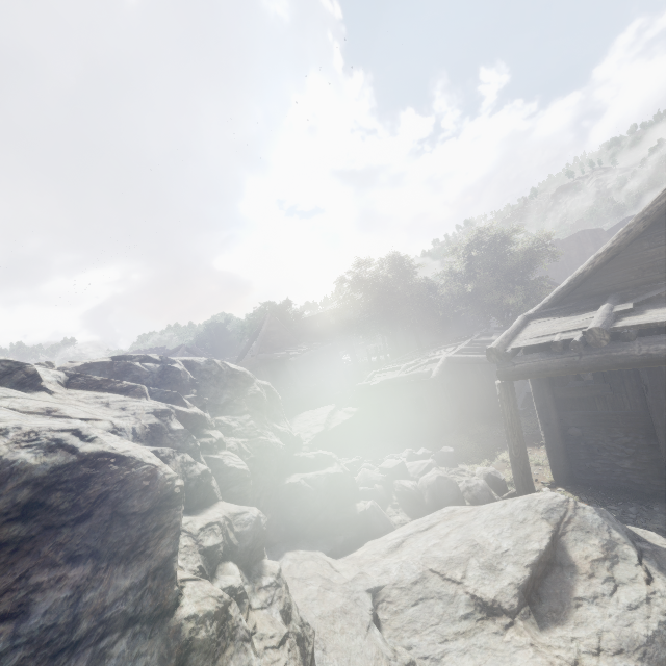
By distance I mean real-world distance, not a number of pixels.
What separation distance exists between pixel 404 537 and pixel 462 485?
11.4 ft

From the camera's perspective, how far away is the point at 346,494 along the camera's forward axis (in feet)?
29.2

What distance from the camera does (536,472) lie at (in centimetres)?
1034

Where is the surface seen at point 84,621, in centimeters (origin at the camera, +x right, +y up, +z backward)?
(-88, -103, -118)

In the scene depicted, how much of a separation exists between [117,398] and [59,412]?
100cm

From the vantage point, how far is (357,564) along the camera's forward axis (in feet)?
20.0

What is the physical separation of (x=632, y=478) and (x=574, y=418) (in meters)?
1.76

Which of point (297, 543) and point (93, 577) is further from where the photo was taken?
point (297, 543)

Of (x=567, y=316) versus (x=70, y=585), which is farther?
(x=567, y=316)

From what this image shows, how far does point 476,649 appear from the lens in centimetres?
426

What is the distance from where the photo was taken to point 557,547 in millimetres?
5434

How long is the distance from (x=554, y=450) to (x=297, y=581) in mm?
8156

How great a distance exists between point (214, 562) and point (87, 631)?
1.38m

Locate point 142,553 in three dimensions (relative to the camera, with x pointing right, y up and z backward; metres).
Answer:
(-0.80, -0.93, -1.40)

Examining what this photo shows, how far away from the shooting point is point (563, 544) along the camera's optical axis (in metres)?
5.46

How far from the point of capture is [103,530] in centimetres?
131

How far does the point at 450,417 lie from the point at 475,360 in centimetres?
321

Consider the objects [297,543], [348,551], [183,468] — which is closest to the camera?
[183,468]

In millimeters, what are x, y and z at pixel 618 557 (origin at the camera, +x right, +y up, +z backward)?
(4403, -3457, -5133)

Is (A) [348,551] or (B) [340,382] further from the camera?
(B) [340,382]

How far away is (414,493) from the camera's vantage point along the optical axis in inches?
359

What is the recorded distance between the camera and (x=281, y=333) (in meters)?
28.5

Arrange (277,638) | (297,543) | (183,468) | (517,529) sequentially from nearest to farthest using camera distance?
(277,638) < (183,468) < (517,529) < (297,543)
